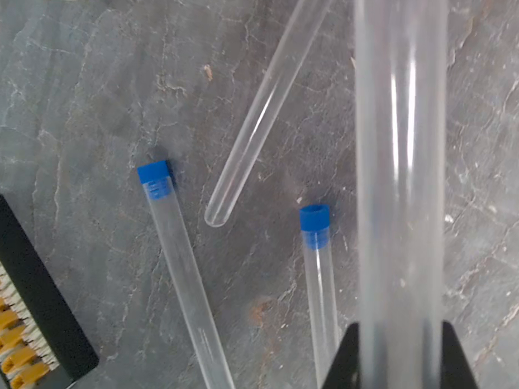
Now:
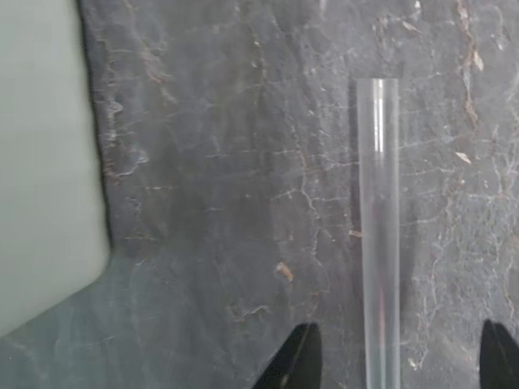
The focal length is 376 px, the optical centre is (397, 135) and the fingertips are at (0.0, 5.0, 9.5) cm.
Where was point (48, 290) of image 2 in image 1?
out of view
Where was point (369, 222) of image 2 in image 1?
[277, 71]
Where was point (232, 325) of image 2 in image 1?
[155, 89]
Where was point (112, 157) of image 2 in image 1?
out of view
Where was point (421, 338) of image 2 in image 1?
[272, 163]
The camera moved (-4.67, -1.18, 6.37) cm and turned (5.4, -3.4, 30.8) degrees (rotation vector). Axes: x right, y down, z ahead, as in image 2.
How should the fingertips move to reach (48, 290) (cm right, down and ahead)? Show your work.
Same point in image 1: out of view, so can't triangulate
Depth ≈ 15.4 cm
Right of the camera ≈ -14.4 cm
Down from the camera ≈ 6.0 cm
Offset = (right, down, depth) − fingertips = (-14.4, 6.0, 15.4) − (0.0, 5.0, 9.5) = (-14.4, 1.0, 5.9) cm
Between the fingers? no
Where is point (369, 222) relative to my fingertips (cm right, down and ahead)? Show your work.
Same point in image 1: (277, 71)
Lens distortion: small
With the camera's turn undone = (277, 71) rotated by (-5.4, 3.4, -30.8) degrees = (294, 169)
Shift in x = 294 − 369 = -75 px
Pixels from centre = 294 − 397 = -103 px
Depth = (focal length × move right − pixels from centre × move ahead) ÷ shift = (376 × (-4.67) − (-103) × 6.37) ÷ (-75) = (-1755.92 − (-656.11)) ÷ (-75) = -1099.81 ÷ (-75) = 14.7 cm
Right of the camera ≈ -1.1 cm
Down from the camera ≈ 3.2 cm
Offset = (right, down, depth) − fingertips = (-1.1, 3.2, 14.7) − (0.0, 5.0, 9.5) = (-1.1, -1.8, 5.2) cm
Between the fingers? no
